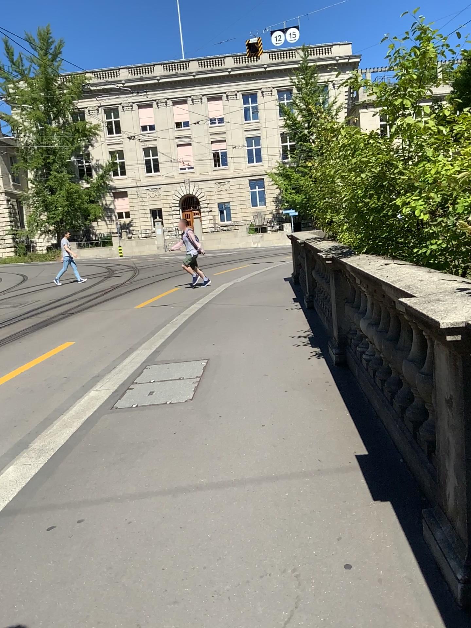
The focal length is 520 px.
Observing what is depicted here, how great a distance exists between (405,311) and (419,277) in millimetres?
352

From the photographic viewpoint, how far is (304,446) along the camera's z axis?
10.8 feet

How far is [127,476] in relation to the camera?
3170 mm

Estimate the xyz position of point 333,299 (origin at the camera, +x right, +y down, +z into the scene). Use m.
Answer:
(0.92, -0.12, 4.98)

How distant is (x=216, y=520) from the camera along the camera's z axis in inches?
101

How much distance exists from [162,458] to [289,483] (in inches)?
36.2

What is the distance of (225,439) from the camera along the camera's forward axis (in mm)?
3547

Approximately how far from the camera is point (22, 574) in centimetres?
235

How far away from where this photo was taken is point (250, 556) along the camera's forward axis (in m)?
2.27

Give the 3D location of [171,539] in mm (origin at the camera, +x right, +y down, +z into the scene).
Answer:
(-303, 1066, 2459)

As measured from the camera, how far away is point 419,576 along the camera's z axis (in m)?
2.05

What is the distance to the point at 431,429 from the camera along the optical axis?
262 centimetres

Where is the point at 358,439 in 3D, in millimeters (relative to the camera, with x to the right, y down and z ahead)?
(772, 805, 3330)

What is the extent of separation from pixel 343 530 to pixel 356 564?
0.24 metres

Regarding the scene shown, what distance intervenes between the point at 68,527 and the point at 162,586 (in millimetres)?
768

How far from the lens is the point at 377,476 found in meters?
2.80

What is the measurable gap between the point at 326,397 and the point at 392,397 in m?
1.05
